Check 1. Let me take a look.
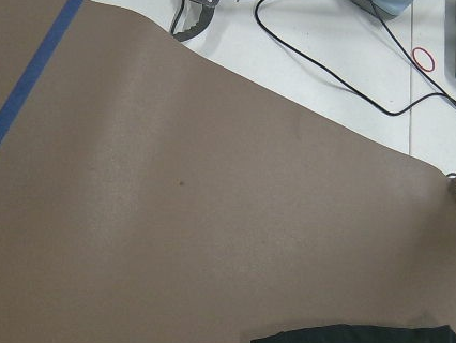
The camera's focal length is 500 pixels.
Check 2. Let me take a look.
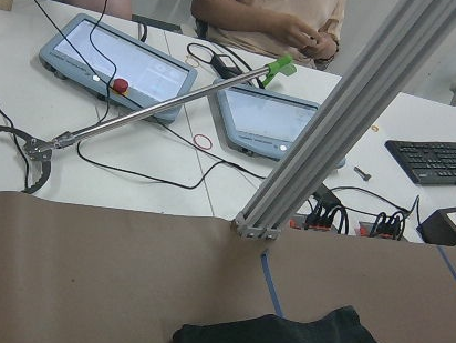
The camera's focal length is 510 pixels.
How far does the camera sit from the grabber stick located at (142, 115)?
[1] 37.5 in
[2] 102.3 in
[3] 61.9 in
1
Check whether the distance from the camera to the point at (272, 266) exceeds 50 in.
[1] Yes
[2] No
2
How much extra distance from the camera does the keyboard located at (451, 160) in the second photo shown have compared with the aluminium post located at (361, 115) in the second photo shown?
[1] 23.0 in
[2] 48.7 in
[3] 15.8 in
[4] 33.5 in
4
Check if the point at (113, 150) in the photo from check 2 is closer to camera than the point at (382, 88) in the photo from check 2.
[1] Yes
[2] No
2
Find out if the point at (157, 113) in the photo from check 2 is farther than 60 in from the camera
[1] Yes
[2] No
2
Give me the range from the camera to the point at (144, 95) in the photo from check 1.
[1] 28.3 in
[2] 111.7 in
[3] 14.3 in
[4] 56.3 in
3
